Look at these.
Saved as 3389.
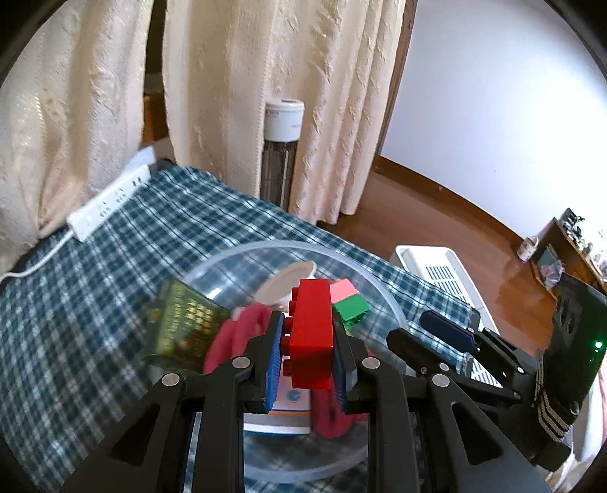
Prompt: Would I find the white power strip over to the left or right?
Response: left

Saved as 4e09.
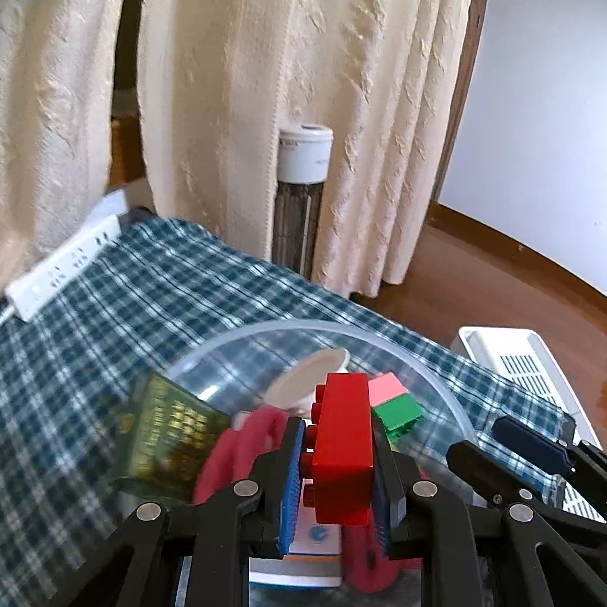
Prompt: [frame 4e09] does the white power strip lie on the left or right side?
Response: left

